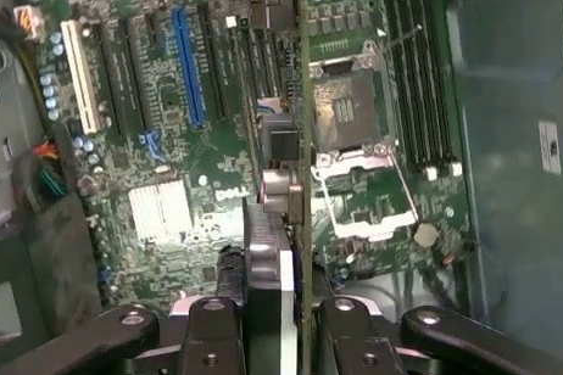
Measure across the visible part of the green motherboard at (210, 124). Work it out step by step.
Actual span ≈ 30.6 cm
Opposite edges: (77, 160), (449, 62)
Apparent span = √((449 − 77)² + (160 − 62)²) = 385 px
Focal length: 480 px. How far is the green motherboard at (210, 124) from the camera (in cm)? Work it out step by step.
Distance from the camera = focal length × actual span / apparent span = 480 × 30.6 / 385 = 38.2 cm
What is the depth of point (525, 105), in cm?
29.0
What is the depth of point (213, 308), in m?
0.10
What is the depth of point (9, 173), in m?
0.31
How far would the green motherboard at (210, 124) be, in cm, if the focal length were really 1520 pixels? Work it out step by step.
Distance from the camera = focal length × actual span / apparent span = 1520 × 30.6 / 385 = 120.8 cm
